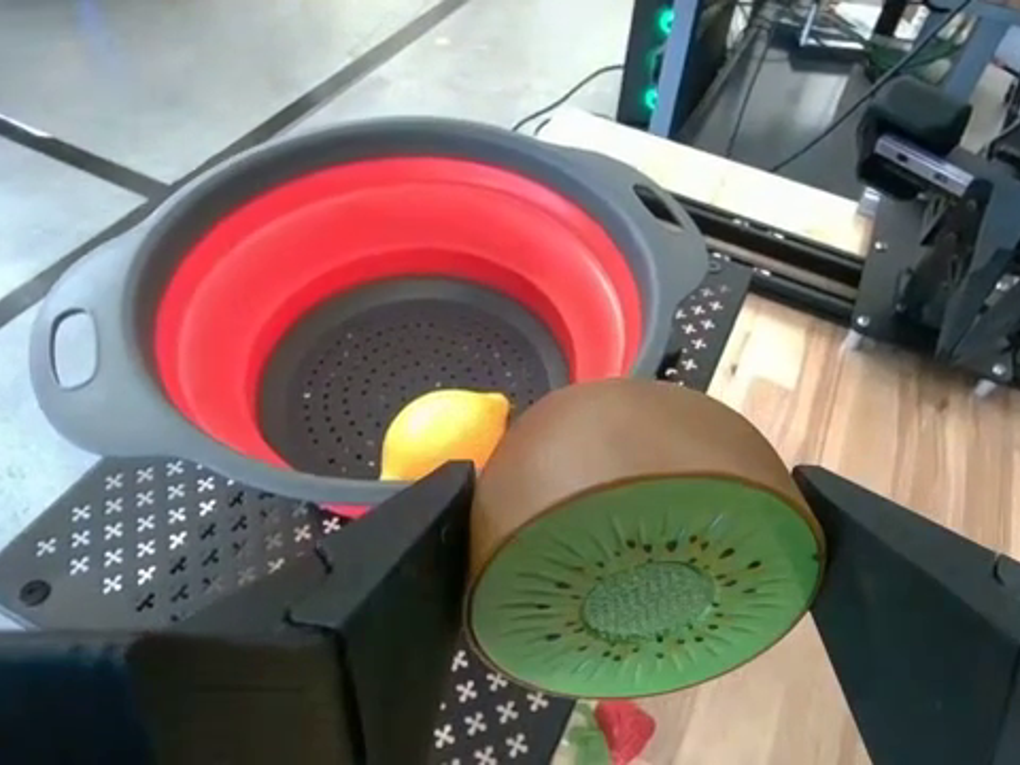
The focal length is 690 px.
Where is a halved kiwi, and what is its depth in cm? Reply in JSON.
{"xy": [647, 542], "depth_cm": 8.3}
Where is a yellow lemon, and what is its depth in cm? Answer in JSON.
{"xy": [449, 426], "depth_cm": 25.8}
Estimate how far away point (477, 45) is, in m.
2.571
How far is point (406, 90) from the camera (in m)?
2.321
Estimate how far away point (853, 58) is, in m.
2.350
